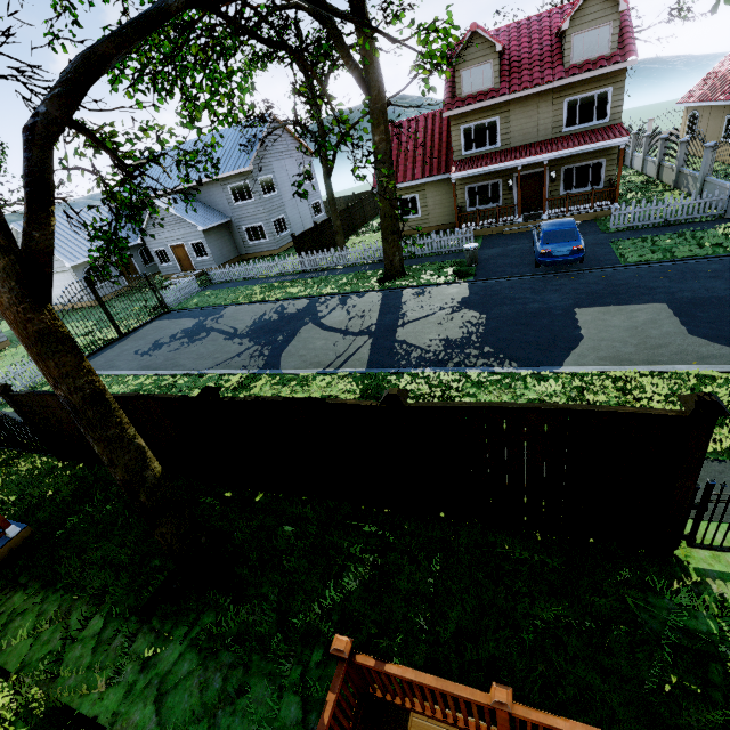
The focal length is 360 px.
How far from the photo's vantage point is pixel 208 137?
30.7m

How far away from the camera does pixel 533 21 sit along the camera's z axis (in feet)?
63.3

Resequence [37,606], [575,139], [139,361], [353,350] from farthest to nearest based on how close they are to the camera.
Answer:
[575,139], [139,361], [353,350], [37,606]

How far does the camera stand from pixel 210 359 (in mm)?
14617

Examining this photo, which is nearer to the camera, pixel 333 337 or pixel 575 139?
pixel 333 337

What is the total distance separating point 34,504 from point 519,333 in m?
13.4

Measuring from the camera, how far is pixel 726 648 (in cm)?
394

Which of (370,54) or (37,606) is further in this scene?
(370,54)

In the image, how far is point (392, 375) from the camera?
1048cm

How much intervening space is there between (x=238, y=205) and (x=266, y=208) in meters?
2.23

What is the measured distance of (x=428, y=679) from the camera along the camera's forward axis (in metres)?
2.94

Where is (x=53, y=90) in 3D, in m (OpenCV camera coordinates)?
(-3.28, -2.88, 3.84)

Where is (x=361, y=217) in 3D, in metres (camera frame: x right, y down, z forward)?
(-0.35, -12.80, 31.64)

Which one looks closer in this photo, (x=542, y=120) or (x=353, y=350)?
(x=353, y=350)

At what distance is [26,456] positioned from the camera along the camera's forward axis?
10750 mm

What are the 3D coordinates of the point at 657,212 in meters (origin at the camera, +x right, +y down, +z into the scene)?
(12.63, -6.57, 15.76)

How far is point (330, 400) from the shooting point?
5.48 m

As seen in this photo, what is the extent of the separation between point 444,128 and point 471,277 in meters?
12.5

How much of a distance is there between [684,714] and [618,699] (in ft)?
1.82

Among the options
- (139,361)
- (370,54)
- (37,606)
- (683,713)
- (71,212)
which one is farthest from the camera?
(71,212)

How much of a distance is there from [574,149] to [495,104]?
15.9 feet

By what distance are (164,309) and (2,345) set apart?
1046cm

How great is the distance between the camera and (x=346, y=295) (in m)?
17.7
